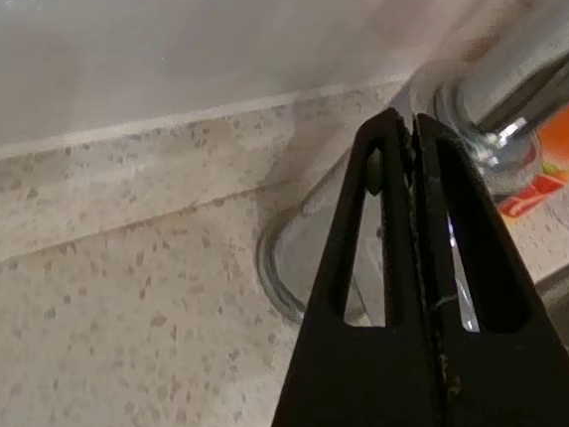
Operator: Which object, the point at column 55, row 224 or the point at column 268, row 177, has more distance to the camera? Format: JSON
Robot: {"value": "point at column 268, row 177"}
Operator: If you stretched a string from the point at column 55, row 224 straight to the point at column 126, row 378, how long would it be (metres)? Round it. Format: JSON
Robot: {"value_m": 0.06}
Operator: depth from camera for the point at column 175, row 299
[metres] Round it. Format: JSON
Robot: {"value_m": 0.24}
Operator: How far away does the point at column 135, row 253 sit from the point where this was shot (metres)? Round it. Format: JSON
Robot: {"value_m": 0.24}
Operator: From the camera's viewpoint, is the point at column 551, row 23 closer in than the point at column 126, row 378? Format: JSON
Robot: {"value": true}
